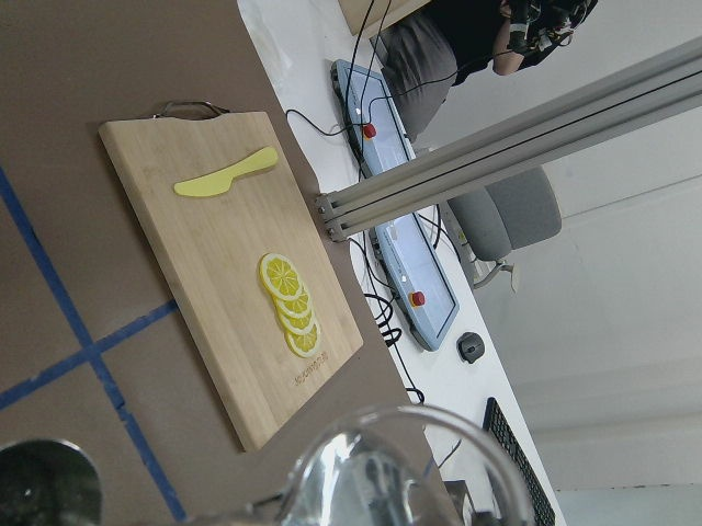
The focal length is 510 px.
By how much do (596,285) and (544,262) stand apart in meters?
0.262

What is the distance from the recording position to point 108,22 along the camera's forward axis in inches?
19.54

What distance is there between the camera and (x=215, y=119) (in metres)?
0.559

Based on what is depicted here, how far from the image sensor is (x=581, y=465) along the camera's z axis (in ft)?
7.217

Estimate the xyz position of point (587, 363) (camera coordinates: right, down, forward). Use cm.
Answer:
(121.5, 52.8, 262.2)

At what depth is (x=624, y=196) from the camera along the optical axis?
7.500 ft

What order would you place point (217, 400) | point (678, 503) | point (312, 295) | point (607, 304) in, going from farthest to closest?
point (607, 304)
point (678, 503)
point (312, 295)
point (217, 400)

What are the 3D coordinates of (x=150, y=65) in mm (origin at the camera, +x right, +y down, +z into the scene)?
(-210, -205, 528)

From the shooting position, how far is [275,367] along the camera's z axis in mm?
531

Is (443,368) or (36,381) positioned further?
(443,368)

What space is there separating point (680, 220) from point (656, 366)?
2.464 ft

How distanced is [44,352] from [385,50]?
54.08 inches

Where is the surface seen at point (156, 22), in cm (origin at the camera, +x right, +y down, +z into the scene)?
(-21.4, -26.1, 55.2)

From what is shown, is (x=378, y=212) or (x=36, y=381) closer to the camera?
(x=36, y=381)

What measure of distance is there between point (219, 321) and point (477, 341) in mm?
902

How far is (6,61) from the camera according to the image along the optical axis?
0.401m

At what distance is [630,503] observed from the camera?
197.4cm

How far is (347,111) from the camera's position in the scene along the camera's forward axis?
105.7 cm

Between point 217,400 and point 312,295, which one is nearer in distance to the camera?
point 217,400

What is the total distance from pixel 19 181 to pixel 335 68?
0.809 metres

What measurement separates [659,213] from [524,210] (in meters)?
0.584

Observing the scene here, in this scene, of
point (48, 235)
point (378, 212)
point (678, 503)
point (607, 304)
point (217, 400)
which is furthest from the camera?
point (607, 304)

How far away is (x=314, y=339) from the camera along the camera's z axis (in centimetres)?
58.9
